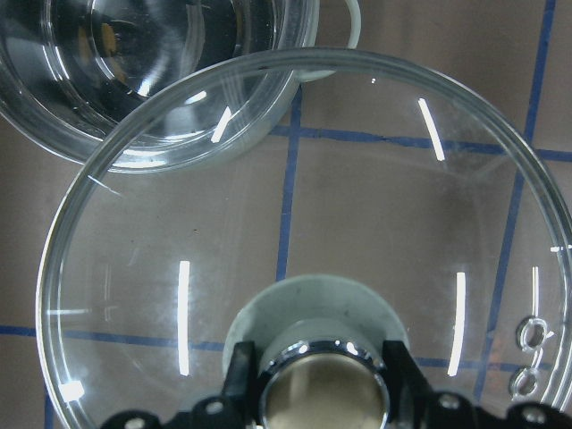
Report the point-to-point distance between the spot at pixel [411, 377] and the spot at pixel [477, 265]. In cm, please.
35.4 centimeters
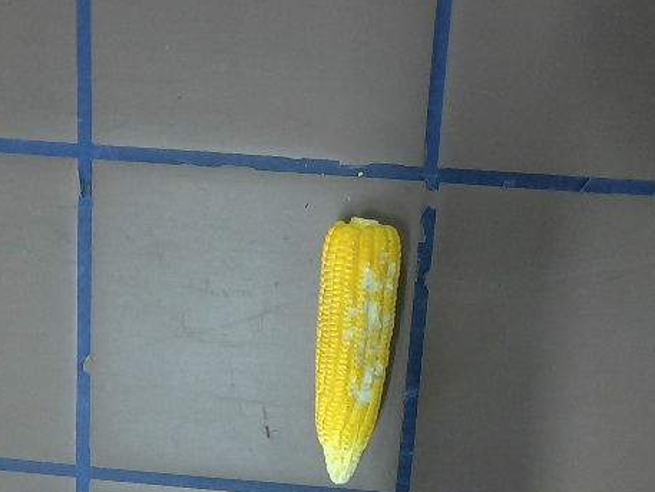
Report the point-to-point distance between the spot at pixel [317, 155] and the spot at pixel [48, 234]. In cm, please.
20.2 centimeters
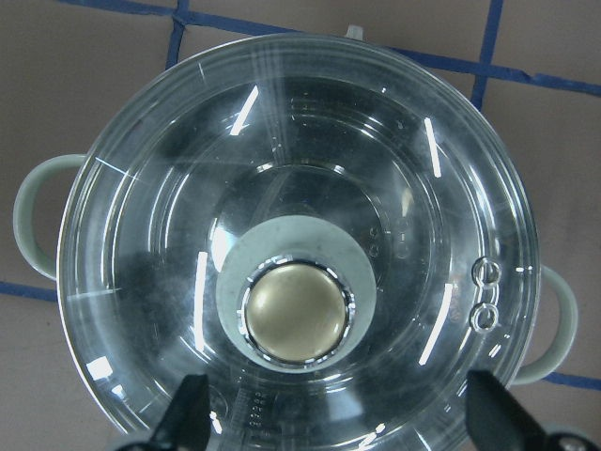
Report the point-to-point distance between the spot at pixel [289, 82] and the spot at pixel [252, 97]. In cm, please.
2.1 centimeters
